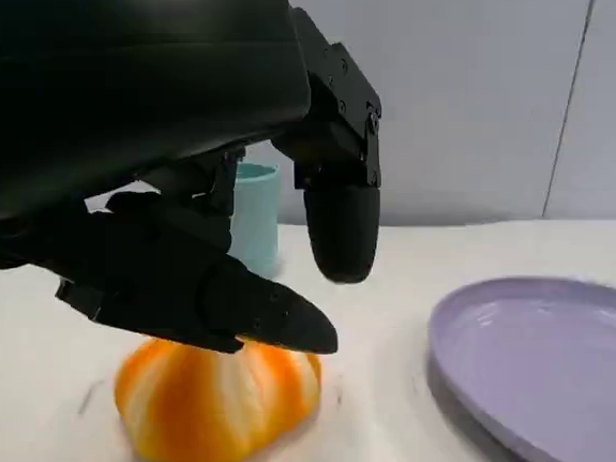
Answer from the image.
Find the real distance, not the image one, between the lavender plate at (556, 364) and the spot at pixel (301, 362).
0.160 meters
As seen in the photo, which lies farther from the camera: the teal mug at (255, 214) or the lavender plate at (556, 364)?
The teal mug
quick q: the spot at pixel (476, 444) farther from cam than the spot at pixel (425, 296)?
No
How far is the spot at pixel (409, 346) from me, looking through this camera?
0.280 meters
